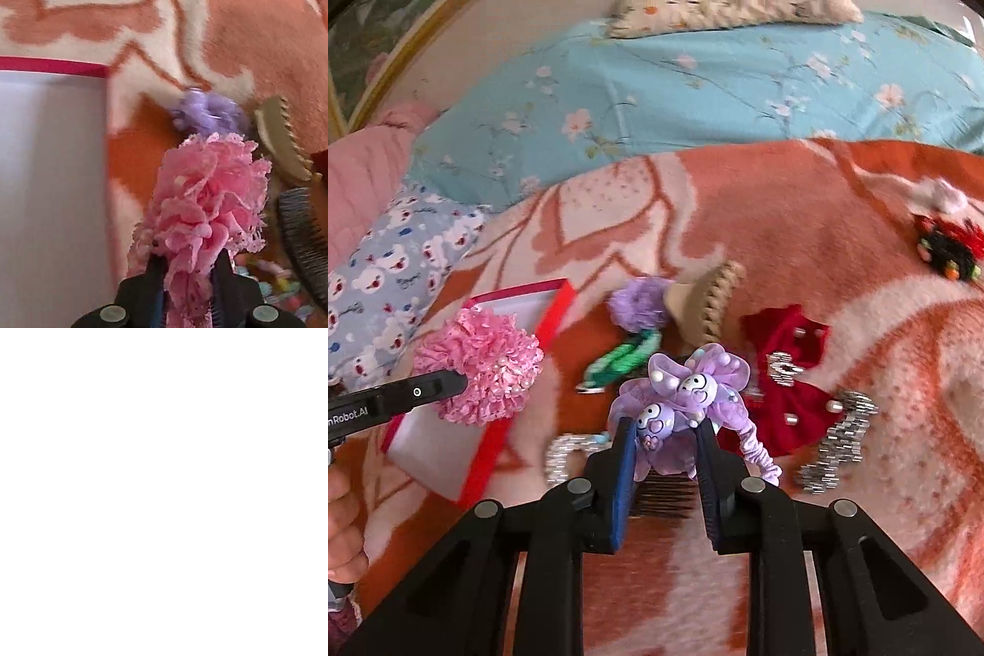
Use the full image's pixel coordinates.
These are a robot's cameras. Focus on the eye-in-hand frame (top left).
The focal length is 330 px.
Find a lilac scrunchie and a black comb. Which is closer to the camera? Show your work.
Lilac scrunchie: at (211, 112), depth ≈ 30.2 cm
Black comb: at (320, 259), depth ≈ 24.7 cm
Compare the depths: 24.7 < 30.2
Closer: black comb
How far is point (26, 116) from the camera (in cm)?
25.1
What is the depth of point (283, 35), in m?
0.446
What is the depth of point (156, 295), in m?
0.083
